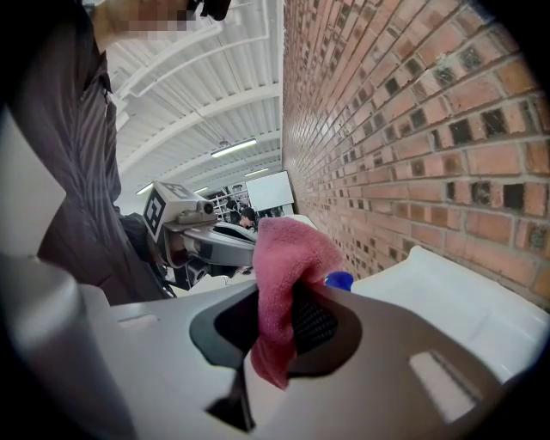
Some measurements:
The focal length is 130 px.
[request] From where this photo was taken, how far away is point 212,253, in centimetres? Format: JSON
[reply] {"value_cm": 13.6}
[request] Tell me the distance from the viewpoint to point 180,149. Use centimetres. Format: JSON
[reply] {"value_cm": 269.3}
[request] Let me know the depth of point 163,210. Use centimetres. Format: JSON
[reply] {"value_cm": 12.8}
